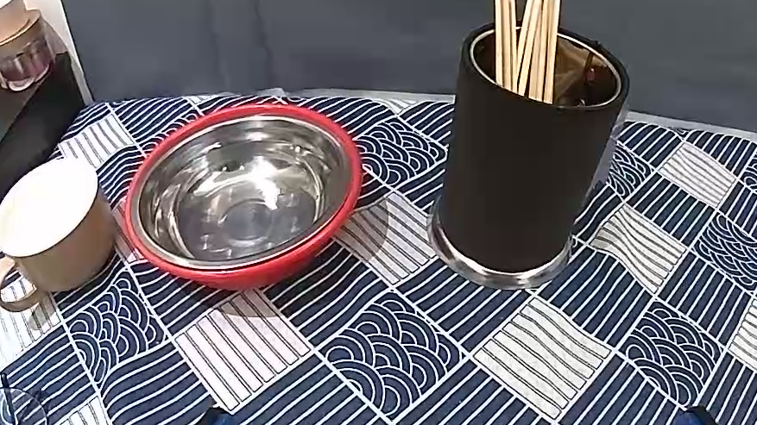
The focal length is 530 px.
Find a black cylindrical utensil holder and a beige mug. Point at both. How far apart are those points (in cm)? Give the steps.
Black cylindrical utensil holder: pixel (525, 171), depth: about 32.1 cm
Beige mug: pixel (53, 228), depth: about 30.3 cm
Difference across the image: about 33.4 cm
Depth difference = 32.1 - 30.3 = 1.8 cm
Distance = sqrt(difference across the image^2 + depth difference^2) = sqrt(33.4^2 + 1.8^2) = 33.4 cm
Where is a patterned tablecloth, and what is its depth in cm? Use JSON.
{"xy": [419, 391], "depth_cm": 33.9}
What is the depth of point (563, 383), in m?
0.356
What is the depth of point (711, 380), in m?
0.367
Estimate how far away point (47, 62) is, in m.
0.409
